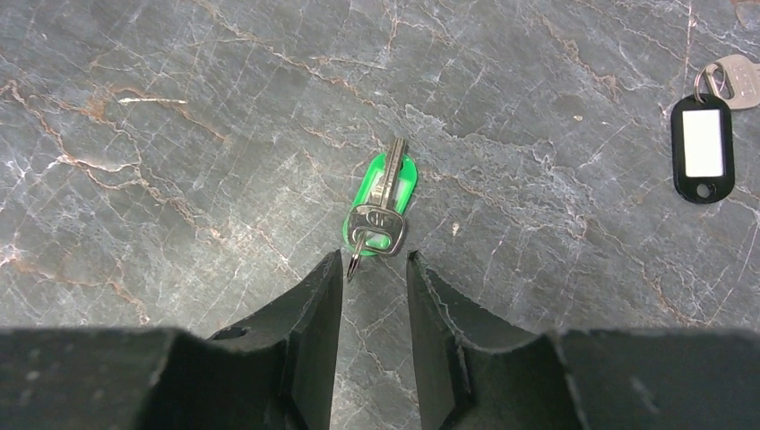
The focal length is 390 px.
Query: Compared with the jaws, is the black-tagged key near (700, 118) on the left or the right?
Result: right
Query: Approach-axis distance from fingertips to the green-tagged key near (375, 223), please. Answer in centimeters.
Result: 2.1
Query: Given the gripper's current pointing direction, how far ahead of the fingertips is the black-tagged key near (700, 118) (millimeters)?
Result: 57
